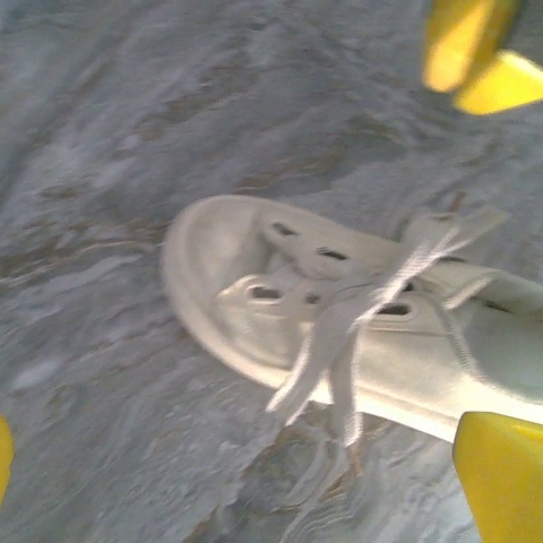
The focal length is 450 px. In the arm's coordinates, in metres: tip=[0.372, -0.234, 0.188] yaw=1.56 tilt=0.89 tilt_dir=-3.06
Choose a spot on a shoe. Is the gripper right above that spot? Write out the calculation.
Shoe: pixel (408, 334)
Going straight down, the gripper lands at: (265, 466)
Offset right in the image ≈ 0.067 m
Offset up in the image ≈ 0.051 m
Image right, in the arm's axes = (cos(yaw), sin(yaw)) = (cos(1.56), sin(1.56)) = (0.011, 1.000)
Image up, in the arm's axes = (-sin(yaw), cos(yaw)) = (-1.000, 0.011)
Move = offset right × image right + offset up × image up = 0.067 × (0.011, 1.000) + 0.051 × (-1.000, 0.011) = (-0.050, 0.068) m
Goal = tip + move = (0.372, -0.234) + (-0.050, 0.068) = (0.322, -0.166) m
Distance to move = √((-0.050)² + 0.068²) = 0.084 m
Lined up (within 0.02 m)? 0.084 ≥ 0.02, so no
